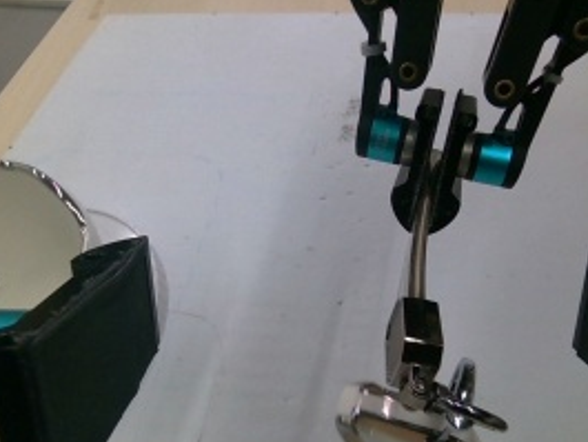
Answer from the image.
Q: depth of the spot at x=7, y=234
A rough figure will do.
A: 30 cm
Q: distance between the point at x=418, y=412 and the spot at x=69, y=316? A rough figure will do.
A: 7 cm
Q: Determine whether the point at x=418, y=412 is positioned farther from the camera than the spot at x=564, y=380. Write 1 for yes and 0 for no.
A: 0
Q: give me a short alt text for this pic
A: a black robotic gripper with teal parts holds a shiny metal rod over a white surface.
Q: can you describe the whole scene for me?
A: a black gripper with teal cylindrical parts is pinching a metal rod that leads down to a dark metal block and some shiny metal hardware. they're over a white tabletop with a light wooden edge and a few dark smudges. on the left there's a round, pale object with a shiny rim, partly hidden behind a black piece.
